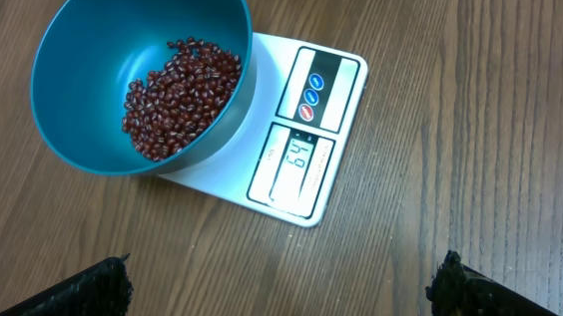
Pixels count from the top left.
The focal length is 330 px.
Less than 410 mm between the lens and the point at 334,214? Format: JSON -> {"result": true}
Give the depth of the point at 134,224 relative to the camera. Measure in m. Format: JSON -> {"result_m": 0.304}
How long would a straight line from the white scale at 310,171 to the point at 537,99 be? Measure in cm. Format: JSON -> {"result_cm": 18.8}
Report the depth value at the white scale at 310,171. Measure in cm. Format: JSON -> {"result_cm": 26.0}
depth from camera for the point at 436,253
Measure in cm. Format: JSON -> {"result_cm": 23.9}
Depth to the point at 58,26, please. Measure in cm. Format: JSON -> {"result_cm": 24.7}
